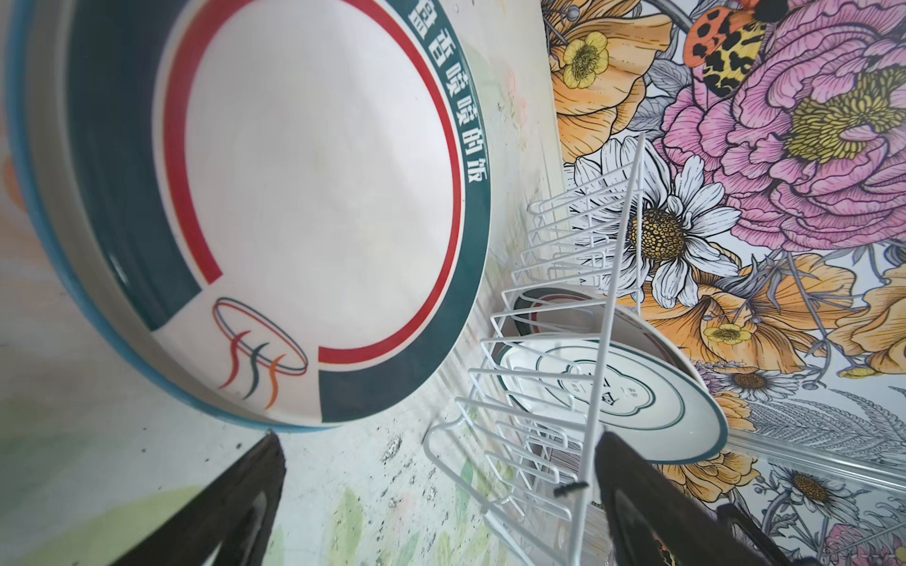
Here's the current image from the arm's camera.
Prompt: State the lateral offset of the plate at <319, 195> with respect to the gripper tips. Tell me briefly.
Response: 2.1 inches to the left, more or less.

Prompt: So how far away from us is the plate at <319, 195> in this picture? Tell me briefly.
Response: The depth is 5.8 inches.

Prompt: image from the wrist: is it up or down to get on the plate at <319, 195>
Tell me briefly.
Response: In the picture, up.

